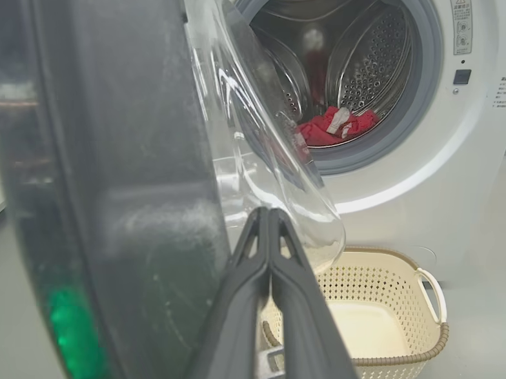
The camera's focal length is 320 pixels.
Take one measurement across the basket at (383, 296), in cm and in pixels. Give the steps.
Physical span ≈ 20.6 cm
Opposite edges: (363, 248), (417, 374)
Span in the image = sqrt((417 - 363)^2 + (374 - 248)^2) = 137 px
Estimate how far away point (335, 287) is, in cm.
60.8
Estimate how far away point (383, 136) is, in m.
0.492
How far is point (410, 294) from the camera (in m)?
0.536
